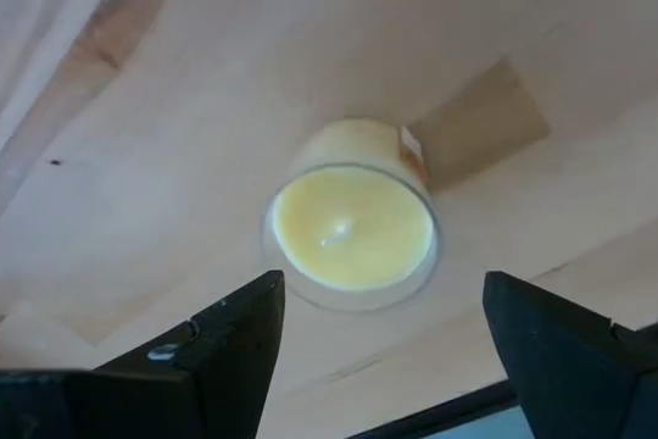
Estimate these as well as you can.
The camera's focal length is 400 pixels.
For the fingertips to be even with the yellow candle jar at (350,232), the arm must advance 1.5 cm.
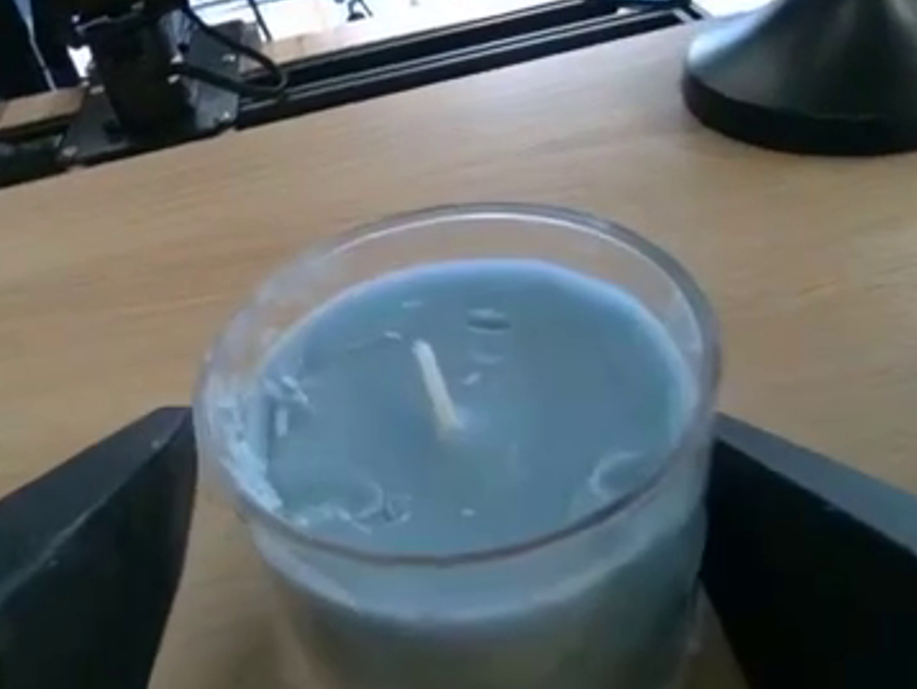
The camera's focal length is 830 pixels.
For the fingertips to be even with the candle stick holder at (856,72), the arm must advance 32.2 cm.
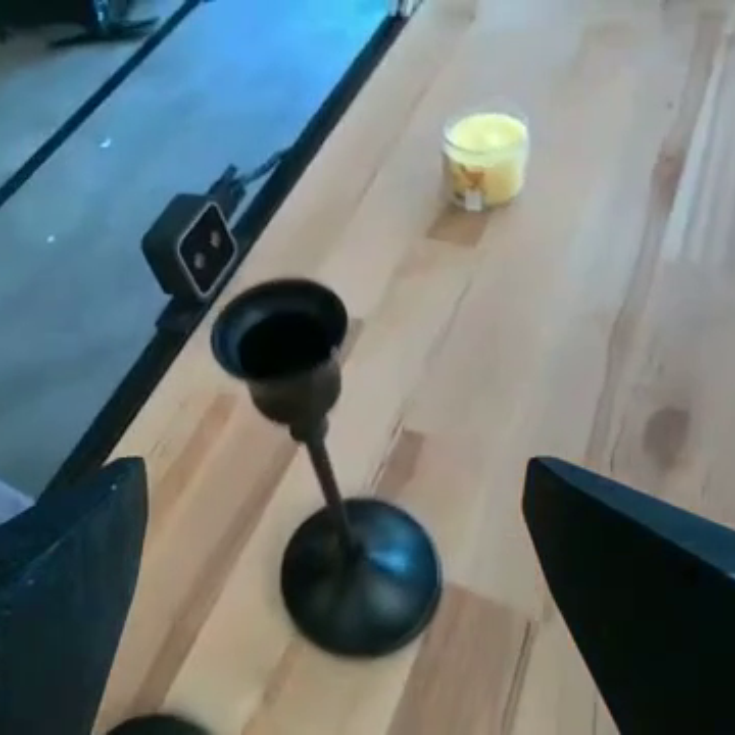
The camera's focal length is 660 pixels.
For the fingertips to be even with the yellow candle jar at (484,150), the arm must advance 30.1 cm.
